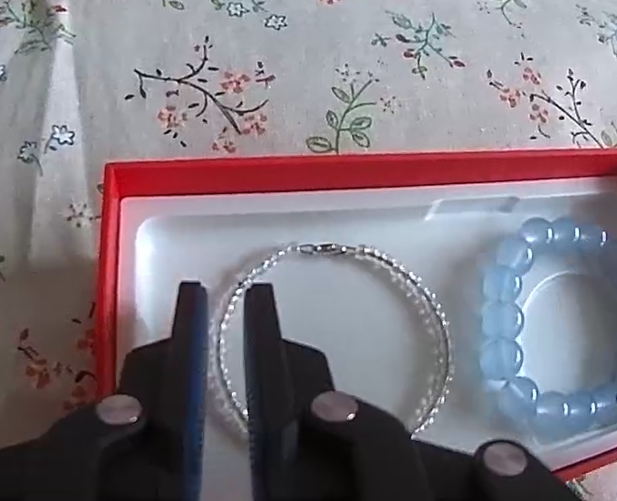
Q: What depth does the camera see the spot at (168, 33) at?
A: Around 214 mm.
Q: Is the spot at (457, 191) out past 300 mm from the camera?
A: Nope.
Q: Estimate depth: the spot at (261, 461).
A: Looks like 78 mm.
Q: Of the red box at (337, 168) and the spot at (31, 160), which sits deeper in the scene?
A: Probably the spot at (31, 160).
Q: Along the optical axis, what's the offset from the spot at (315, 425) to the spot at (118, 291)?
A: by 49 mm
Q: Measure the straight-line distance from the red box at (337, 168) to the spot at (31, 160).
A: I get 111 mm.
